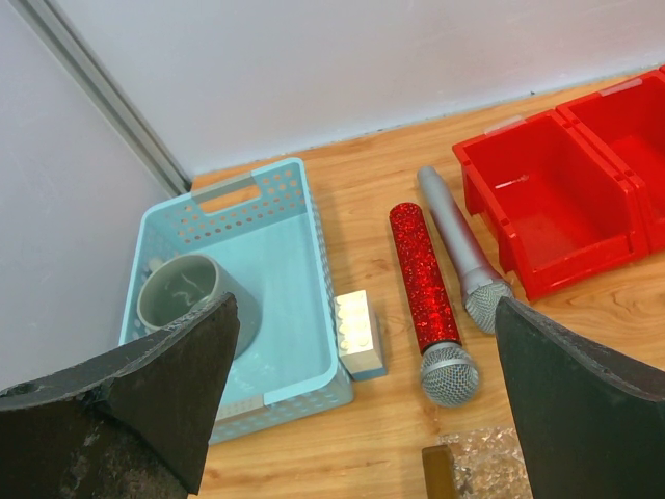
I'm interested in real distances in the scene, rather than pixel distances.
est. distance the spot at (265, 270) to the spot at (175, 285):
10.8 centimeters
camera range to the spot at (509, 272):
43.4 centimeters
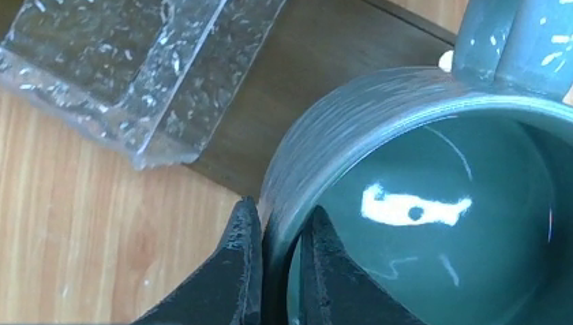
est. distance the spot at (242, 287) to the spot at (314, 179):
3.0 centimeters
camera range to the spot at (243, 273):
9.7 centimeters
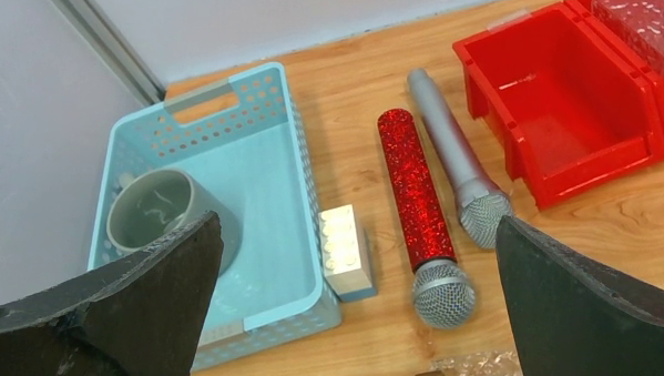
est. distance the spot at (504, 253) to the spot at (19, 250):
49.9 centimeters
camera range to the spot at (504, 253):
13.9 centimeters
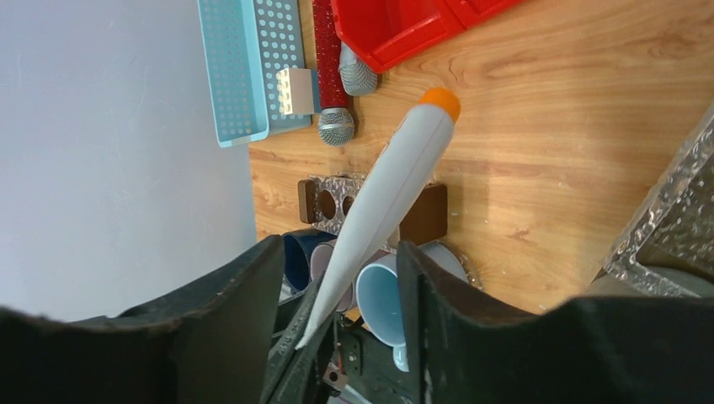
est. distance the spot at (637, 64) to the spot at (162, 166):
74.7 centimeters
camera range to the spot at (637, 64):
26.0 centimeters
